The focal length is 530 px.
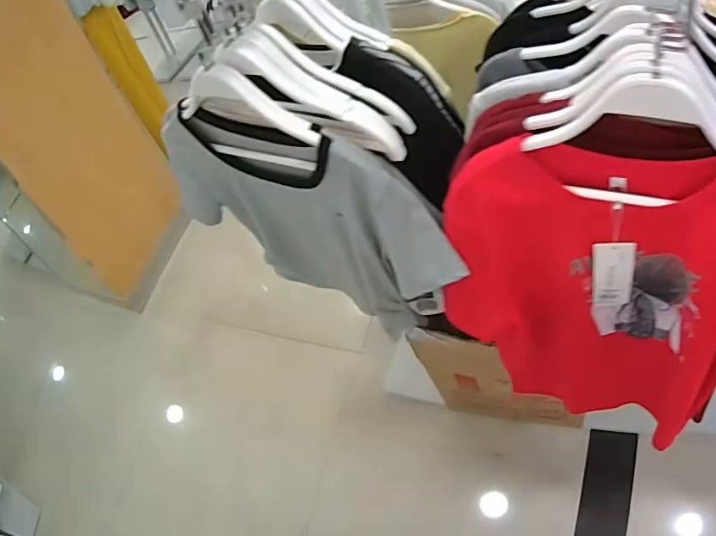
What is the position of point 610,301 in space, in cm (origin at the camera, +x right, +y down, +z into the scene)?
(30.2, 4.4, 58.8)

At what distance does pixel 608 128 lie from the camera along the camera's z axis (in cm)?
45.3

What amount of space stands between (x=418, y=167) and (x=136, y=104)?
6.183ft

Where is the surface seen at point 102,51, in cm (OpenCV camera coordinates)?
(-106.9, -80.7, 181.9)

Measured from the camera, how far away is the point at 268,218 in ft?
2.543

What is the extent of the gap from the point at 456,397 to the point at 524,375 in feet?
1.759

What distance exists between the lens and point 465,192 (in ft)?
1.744

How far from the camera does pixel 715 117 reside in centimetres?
36.5

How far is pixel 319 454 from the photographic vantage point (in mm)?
1543

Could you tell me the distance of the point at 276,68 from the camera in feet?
1.829

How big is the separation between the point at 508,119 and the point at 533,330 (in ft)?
1.011

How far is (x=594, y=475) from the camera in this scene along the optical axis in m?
1.265

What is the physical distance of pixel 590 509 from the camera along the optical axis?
1.225 m

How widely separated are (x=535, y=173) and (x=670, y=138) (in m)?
0.139

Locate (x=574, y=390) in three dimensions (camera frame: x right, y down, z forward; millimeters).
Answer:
(342, 207, 796)

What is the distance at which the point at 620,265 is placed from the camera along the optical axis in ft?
1.740
